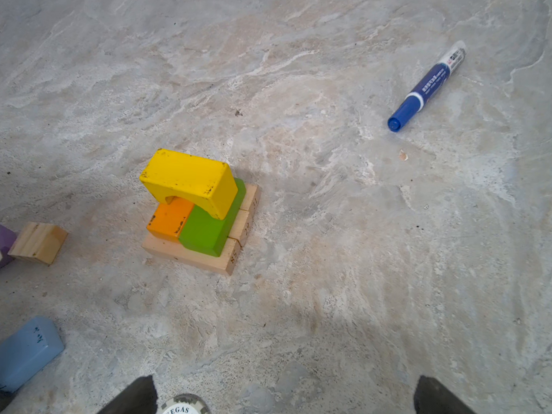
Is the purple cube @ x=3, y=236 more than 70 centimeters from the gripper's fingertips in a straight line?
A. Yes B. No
B
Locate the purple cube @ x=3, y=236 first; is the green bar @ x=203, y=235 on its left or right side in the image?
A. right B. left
A
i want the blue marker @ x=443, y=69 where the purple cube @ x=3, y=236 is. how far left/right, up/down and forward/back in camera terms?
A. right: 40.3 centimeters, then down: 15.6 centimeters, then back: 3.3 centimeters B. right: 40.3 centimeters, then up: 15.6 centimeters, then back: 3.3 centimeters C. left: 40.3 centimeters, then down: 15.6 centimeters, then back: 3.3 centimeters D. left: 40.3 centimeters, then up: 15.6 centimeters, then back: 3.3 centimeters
C
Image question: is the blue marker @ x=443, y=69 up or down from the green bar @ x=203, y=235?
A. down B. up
B
